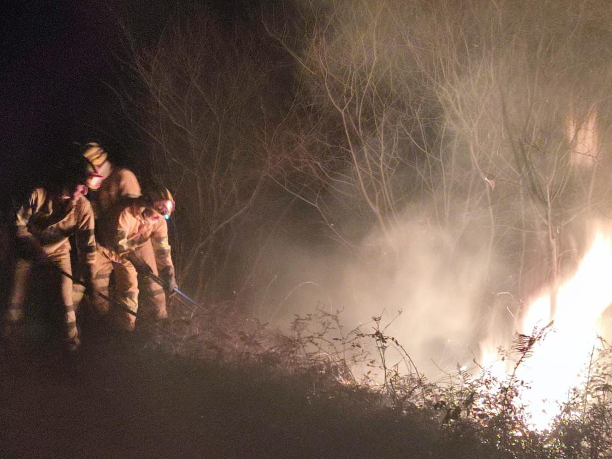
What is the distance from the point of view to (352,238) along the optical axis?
1247cm

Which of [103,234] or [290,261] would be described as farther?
[290,261]

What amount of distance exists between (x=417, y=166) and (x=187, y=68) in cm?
471

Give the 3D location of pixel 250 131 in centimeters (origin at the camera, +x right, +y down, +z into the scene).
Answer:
(-107, -188, 1114)

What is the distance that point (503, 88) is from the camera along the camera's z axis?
919cm

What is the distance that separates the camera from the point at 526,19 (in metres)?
8.85

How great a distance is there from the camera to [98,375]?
4.91 m

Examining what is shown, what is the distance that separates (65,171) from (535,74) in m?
7.26

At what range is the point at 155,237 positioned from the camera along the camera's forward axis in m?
6.00

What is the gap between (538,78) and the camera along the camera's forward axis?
9.17 m

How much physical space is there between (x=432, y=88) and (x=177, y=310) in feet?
18.4

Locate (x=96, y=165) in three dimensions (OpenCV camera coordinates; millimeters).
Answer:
(-1945, -591, 5358)

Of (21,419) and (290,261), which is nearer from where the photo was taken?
(21,419)

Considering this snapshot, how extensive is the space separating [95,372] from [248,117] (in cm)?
704

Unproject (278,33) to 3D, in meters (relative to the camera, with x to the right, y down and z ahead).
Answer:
(-0.47, -3.43, 10.12)

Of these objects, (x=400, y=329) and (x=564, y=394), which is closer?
(x=564, y=394)

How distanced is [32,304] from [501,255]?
9085 millimetres

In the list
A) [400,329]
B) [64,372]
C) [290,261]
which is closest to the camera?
[64,372]

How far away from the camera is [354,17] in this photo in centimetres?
934

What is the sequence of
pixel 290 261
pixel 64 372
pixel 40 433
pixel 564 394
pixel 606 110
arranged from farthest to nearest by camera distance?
1. pixel 290 261
2. pixel 606 110
3. pixel 564 394
4. pixel 64 372
5. pixel 40 433

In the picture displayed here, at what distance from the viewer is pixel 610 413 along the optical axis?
16.4 feet

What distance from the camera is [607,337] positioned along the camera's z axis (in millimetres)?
10001

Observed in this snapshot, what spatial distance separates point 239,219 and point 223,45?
3.67m
